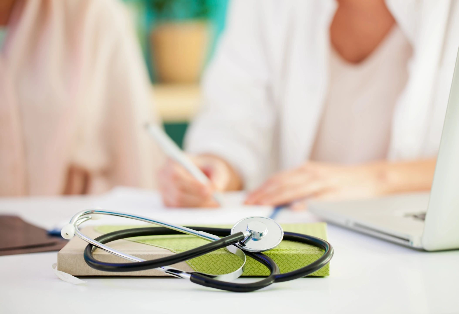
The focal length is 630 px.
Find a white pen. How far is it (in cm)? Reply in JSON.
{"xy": [179, 156], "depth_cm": 74.1}
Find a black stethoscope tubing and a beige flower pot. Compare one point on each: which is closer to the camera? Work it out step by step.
Black stethoscope tubing: at (208, 248), depth ~ 44.0 cm
Beige flower pot: at (180, 50), depth ~ 192.9 cm
Depths: 44.0 < 192.9
Closer to the camera: black stethoscope tubing
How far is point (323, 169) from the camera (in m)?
0.792
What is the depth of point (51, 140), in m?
1.110
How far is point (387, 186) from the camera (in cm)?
78.6
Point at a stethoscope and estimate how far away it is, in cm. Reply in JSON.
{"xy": [231, 240], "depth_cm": 45.0}
